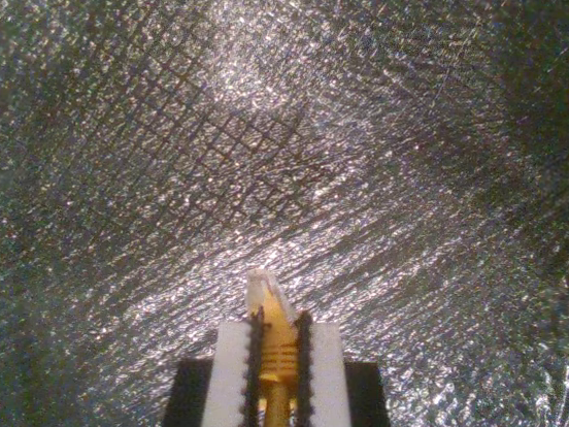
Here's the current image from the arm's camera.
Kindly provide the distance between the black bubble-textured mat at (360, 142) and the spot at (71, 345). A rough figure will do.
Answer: around 16 centimetres
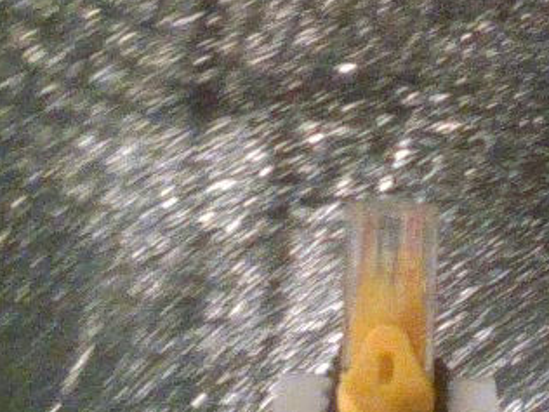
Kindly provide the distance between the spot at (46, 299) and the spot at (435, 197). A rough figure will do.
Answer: around 9 centimetres
